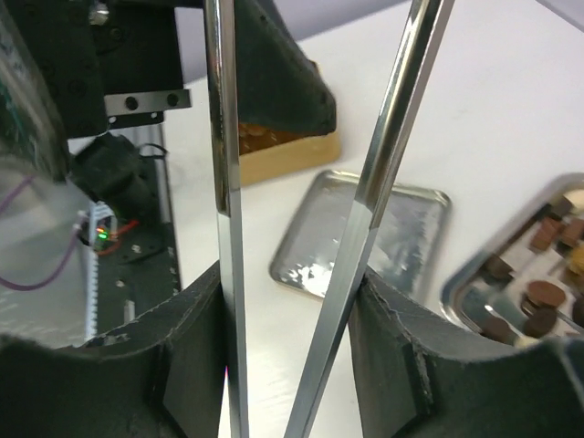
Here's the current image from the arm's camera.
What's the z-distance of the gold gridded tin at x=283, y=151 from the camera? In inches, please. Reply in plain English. The distance between the lens and the gold gridded tin at x=283, y=151 is 21.7 in.
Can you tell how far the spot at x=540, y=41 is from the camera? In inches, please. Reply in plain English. The camera is separated from the spot at x=540, y=41 by 24.7 in.
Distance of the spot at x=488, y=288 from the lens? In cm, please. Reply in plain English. The camera sees the spot at x=488, y=288 at a depth of 42.6 cm.
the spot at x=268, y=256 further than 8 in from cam Yep
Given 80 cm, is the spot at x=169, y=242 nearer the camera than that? Yep
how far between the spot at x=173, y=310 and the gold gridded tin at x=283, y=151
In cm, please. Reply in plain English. The Euclidean distance from the spot at x=173, y=310 to the gold gridded tin at x=283, y=151 measures 47.2 cm.
